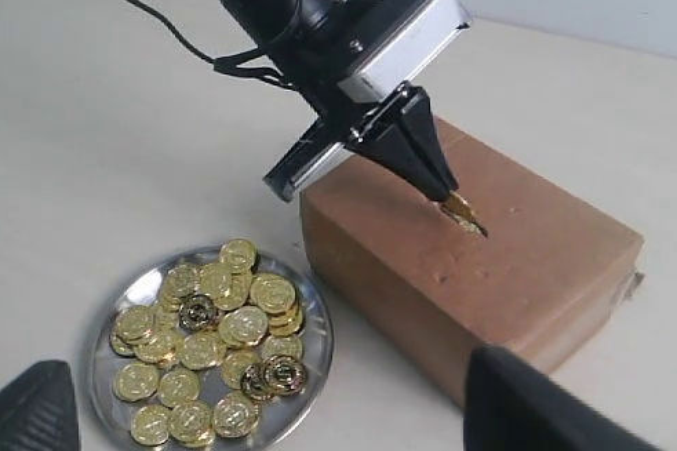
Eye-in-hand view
Seen from the wrist camera, the plate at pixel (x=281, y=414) is offset from the fingertips by 1.9 cm to the right.
Straight-line range from the fingertips to the gold coin at pixel (x=149, y=431): 43.2 cm.
For the arm to point straight at the plate, its up/down shift in the gripper's own frame is 24.9 cm down.
Counting only the direction the gripper points, the plate is ahead of the jaw tips by 33.1 cm.
